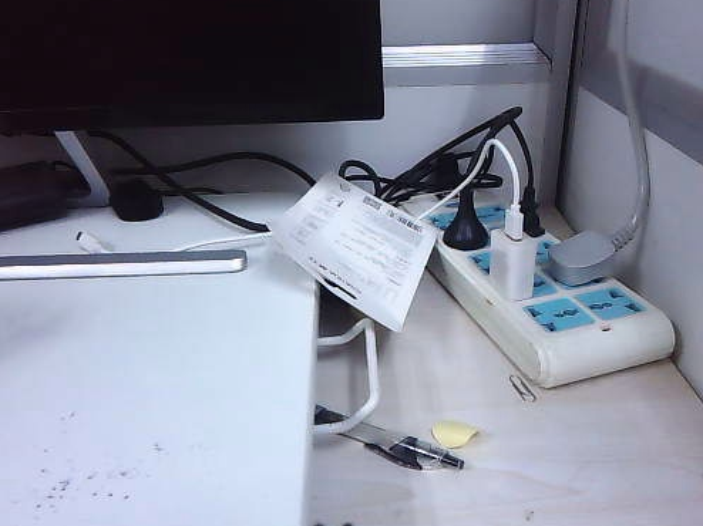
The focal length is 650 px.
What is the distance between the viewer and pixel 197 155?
62.7cm

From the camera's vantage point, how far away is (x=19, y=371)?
34.6 centimetres

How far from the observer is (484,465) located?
1.121 feet

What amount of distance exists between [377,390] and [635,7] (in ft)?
1.094

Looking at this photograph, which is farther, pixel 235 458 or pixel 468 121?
pixel 468 121

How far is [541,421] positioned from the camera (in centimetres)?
37.0

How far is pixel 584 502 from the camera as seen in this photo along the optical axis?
314mm

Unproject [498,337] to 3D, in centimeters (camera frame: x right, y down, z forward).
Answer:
(9.9, 5.0, 42.9)

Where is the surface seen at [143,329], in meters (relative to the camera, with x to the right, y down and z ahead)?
(-0.119, 0.038, 0.378)

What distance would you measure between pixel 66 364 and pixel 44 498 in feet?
0.325

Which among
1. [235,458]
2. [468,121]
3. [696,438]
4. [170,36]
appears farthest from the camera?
[468,121]

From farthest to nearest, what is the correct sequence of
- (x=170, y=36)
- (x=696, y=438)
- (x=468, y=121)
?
(x=468, y=121) → (x=170, y=36) → (x=696, y=438)

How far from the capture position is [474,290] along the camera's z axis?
45.2cm

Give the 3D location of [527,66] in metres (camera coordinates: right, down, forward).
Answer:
(0.162, -0.181, 0.594)

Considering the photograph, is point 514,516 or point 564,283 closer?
point 514,516

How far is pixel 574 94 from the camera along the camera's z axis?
59.1cm

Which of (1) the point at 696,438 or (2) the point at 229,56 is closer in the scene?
(1) the point at 696,438

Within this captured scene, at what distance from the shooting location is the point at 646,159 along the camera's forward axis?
0.450 m

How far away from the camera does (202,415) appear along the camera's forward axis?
303 millimetres

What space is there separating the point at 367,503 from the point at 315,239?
18.0cm

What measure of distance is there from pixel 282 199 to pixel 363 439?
0.263m

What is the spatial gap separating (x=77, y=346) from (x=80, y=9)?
207 millimetres

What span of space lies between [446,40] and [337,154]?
14.7cm
